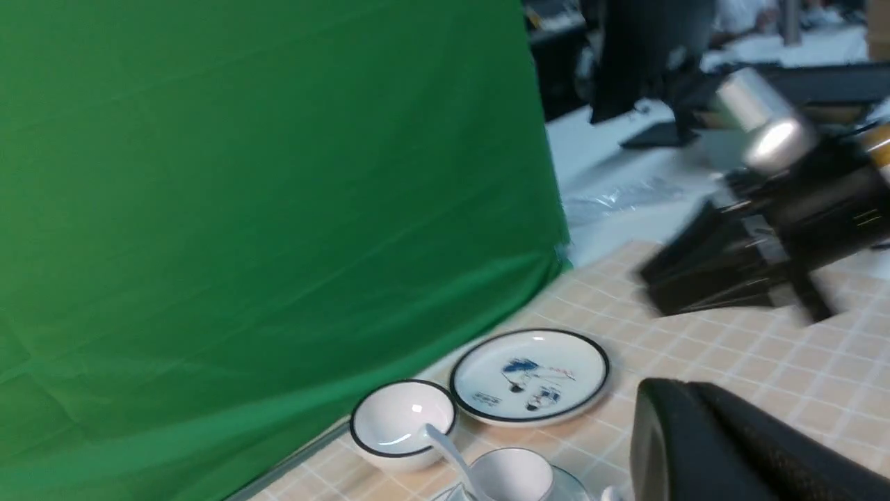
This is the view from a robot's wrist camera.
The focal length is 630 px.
is the bowl thinner than 20 centimeters across
(Y/N)
Answer: Y
Tell me the distance from the viewpoint to the bowl. Roughly is fine. Tell me briefly.
Answer: 68 centimeters from the camera.
